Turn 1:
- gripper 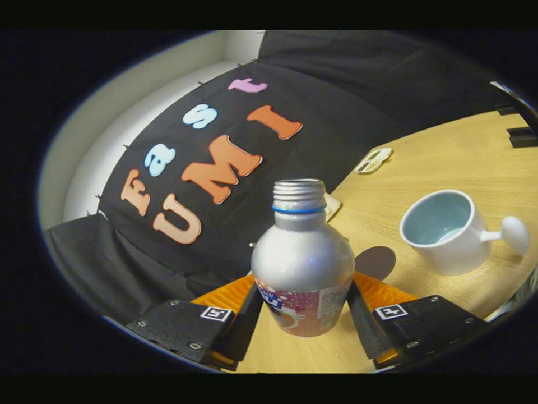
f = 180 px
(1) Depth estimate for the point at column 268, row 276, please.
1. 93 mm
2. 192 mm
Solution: 1. 93 mm
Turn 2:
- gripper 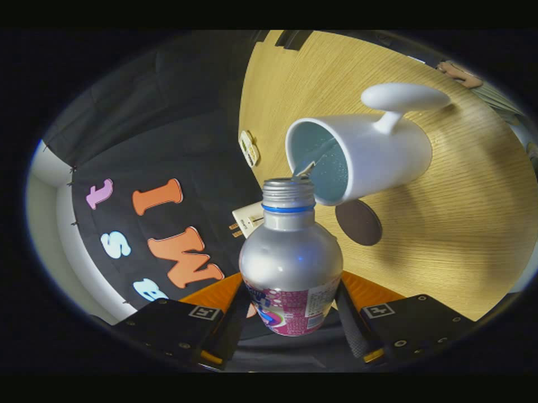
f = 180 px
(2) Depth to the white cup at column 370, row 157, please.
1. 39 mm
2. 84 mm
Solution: 2. 84 mm
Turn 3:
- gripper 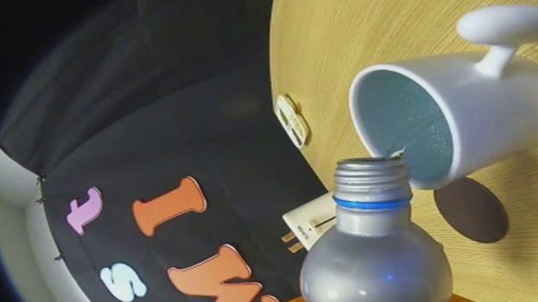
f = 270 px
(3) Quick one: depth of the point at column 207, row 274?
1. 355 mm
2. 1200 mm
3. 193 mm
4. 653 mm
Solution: 4. 653 mm
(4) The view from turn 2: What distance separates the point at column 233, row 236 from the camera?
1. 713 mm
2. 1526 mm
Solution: 1. 713 mm
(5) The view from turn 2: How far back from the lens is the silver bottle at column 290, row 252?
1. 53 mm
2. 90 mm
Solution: 2. 90 mm
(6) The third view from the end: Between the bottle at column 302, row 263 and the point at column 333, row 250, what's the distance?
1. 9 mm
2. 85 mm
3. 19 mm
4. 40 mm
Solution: 3. 19 mm
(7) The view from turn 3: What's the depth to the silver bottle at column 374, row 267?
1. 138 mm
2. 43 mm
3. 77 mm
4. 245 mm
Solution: 3. 77 mm
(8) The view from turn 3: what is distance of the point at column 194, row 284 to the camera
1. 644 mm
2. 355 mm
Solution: 1. 644 mm
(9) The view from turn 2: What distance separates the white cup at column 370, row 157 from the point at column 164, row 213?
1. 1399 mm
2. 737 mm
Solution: 2. 737 mm
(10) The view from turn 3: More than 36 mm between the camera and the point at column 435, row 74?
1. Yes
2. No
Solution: 1. Yes
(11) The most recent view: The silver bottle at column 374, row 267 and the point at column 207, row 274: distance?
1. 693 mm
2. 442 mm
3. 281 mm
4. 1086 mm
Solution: 1. 693 mm
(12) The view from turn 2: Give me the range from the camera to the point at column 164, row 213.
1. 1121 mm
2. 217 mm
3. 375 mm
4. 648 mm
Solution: 4. 648 mm
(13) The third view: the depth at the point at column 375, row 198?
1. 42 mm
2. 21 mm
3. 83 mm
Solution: 3. 83 mm
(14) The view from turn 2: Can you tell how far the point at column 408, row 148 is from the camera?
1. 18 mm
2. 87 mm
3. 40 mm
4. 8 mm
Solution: 2. 87 mm
